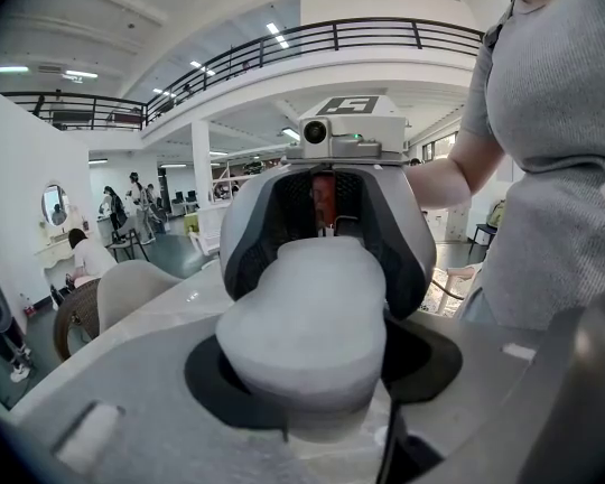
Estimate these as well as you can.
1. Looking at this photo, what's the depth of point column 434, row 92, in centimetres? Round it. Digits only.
173
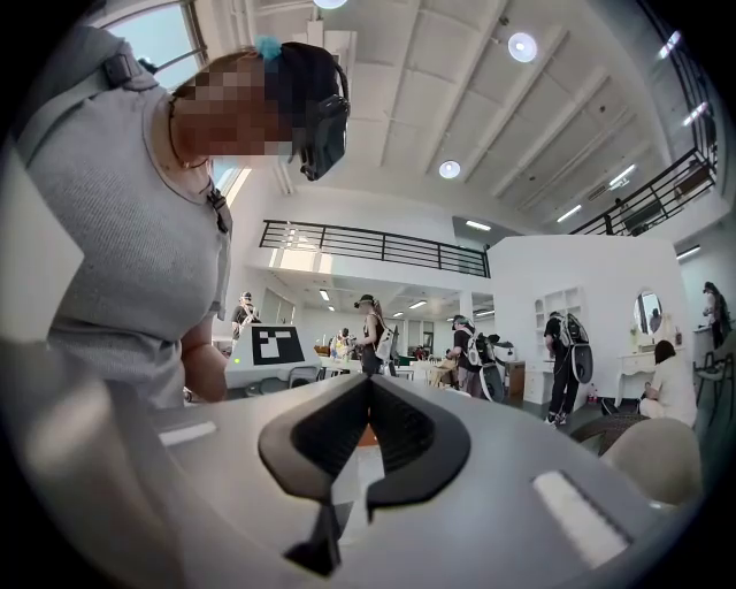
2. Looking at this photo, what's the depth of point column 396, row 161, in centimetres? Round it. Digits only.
470
